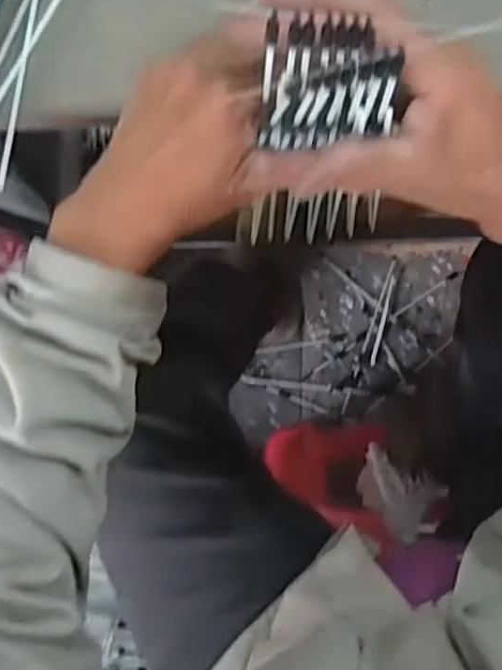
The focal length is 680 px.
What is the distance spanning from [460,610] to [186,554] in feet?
0.876

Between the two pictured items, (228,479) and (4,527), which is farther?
(228,479)

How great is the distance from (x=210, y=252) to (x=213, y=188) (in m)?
0.496

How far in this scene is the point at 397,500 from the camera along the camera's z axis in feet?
2.071

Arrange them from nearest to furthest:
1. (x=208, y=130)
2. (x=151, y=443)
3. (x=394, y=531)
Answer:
(x=208, y=130)
(x=151, y=443)
(x=394, y=531)

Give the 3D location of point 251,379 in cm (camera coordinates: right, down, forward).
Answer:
(0.4, 6.7, 113.3)

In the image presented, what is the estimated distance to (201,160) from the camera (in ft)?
0.941

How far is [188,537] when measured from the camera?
0.523m

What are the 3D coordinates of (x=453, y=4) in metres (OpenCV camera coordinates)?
(0.099, -0.162, 0.304)

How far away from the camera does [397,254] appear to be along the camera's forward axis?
1081 millimetres

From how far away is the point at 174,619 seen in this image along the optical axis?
1.698 ft

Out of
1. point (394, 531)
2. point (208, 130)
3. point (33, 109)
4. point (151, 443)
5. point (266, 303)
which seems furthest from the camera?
point (266, 303)

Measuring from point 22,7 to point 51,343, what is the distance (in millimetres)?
175

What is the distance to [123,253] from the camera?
29.5cm

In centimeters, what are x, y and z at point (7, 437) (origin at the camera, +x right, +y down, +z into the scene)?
(-9.1, 3.7, 27.9)

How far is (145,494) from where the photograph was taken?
0.526 metres

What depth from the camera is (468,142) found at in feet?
0.807

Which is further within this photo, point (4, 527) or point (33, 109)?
point (33, 109)

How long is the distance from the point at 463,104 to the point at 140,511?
38.8 centimetres

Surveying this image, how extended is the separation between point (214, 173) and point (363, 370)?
848mm

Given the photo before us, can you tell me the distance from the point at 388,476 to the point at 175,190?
0.445 m

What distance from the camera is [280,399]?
1.131 meters

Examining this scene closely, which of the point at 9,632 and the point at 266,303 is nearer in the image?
the point at 9,632
